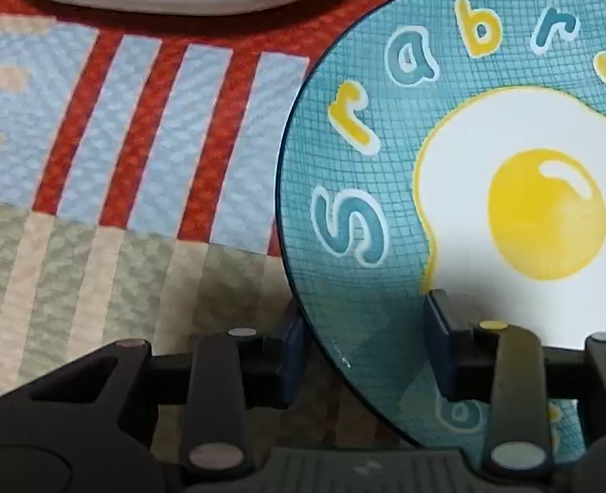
The distance separating the glazed egg-pattern plate at 525,203 and the point at 459,52 is roughly 2.5 inches.
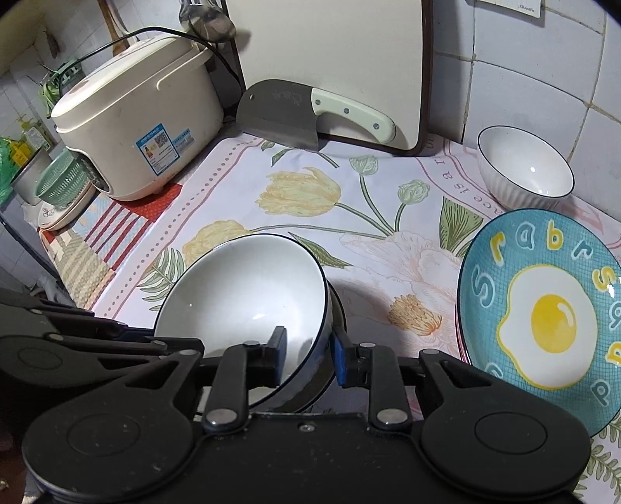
The distance separating the point at 349,186 and the cutting board at 330,58 is roughly 6.3 inches.
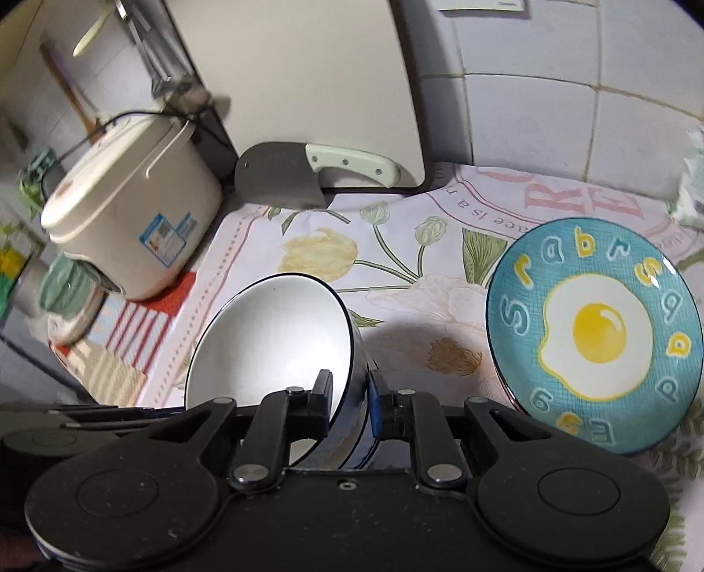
The distance separating the point at 613,325 and the white cutting board at 308,88 is roughly 14.7 inches.
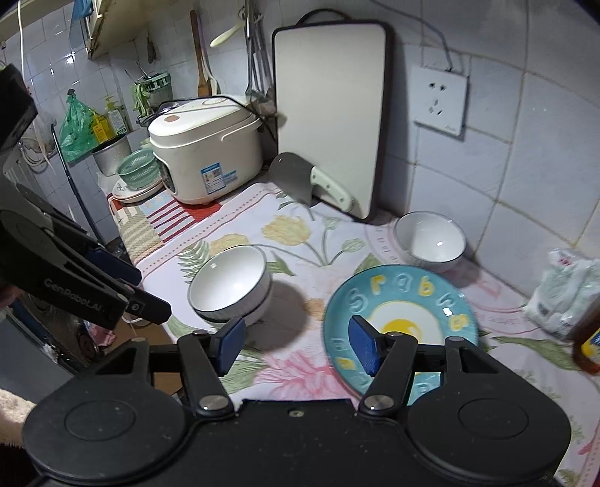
The distance separating the single white bowl at 431,240 and the rice cooker at 206,150 is roughly 18.3 inches.
